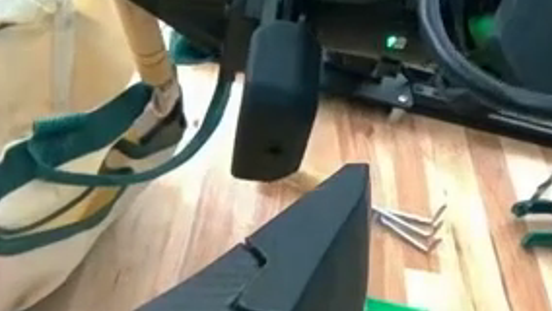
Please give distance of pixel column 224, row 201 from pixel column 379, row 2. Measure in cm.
approx 27.4 centimetres
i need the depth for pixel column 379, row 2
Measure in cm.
Pixel column 379, row 2 sits about 26.7 centimetres away.
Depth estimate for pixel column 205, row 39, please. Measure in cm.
Around 29.5 centimetres.
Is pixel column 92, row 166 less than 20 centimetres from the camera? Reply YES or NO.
NO.
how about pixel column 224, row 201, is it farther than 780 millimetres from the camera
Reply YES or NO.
NO.
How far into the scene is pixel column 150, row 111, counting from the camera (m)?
The camera is 0.345 metres from pixel column 150, row 111.
